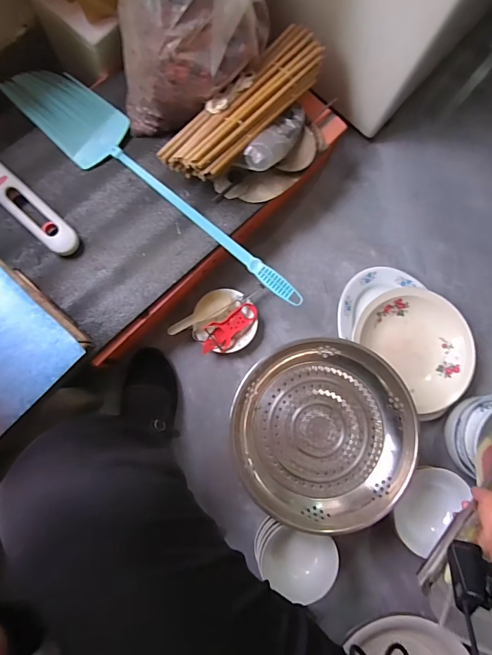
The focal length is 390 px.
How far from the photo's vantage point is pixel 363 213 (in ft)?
2.655

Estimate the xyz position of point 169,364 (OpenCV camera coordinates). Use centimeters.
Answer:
(-13.6, 6.7, 69.0)

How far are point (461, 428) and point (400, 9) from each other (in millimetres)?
685

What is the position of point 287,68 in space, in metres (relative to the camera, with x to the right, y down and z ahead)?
(0.066, -0.415, 0.619)

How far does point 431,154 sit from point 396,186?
128 millimetres

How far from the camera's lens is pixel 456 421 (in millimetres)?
699

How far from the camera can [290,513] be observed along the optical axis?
58.4cm

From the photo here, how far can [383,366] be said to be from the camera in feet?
2.018

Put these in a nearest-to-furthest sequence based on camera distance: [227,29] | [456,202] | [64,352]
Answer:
[64,352], [227,29], [456,202]

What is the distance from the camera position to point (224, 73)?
1.869ft

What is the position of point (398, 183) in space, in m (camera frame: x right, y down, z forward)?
(0.325, -0.306, 0.824)

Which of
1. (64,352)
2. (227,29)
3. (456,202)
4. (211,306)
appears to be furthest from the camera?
(456,202)

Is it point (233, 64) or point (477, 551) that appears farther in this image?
point (233, 64)

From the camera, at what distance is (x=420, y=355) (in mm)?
744

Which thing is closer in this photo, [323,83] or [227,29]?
[227,29]

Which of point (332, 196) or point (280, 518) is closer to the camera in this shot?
point (280, 518)

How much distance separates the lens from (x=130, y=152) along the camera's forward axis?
25.55 inches

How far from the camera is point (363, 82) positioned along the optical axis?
2.376ft

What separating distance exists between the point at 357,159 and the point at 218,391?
0.577 m

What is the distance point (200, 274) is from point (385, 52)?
491mm

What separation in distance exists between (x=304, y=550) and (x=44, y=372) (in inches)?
19.29

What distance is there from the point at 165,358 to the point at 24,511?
1.436 ft

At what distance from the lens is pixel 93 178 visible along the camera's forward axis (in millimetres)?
642
